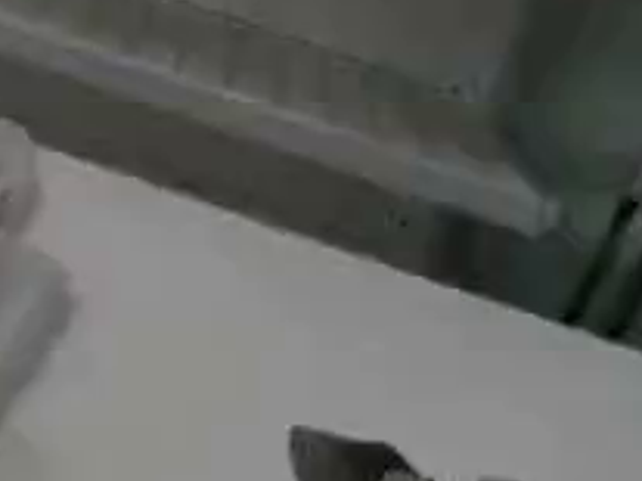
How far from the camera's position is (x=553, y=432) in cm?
46.7

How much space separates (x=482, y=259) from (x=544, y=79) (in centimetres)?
24.5

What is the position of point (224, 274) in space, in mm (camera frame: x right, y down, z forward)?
(-46, 16, 485)

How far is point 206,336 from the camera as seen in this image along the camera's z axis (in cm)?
41.9

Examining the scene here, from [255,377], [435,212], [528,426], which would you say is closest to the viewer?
[255,377]

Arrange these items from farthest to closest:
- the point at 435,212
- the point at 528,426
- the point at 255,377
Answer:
1. the point at 435,212
2. the point at 528,426
3. the point at 255,377

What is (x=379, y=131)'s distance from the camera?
3.767 ft

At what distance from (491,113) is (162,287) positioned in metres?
1.048

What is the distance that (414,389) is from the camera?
1.480 feet

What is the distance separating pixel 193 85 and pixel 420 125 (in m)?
0.300

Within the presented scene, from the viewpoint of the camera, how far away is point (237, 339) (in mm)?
427

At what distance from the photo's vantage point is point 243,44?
4.224ft

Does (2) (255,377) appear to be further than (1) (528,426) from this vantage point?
No

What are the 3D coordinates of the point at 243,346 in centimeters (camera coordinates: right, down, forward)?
(-3.3, 4.3, 42.4)

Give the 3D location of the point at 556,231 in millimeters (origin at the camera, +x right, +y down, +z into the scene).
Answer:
(232, -9, 1145)

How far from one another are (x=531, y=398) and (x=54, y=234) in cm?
22.5

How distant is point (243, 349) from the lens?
42.1cm

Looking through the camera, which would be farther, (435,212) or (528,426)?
(435,212)

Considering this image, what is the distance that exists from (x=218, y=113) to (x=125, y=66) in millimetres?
107

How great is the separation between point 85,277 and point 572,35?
3.348 ft

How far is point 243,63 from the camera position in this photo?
47.54 inches

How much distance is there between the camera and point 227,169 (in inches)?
56.80

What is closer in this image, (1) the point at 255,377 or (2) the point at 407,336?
(1) the point at 255,377
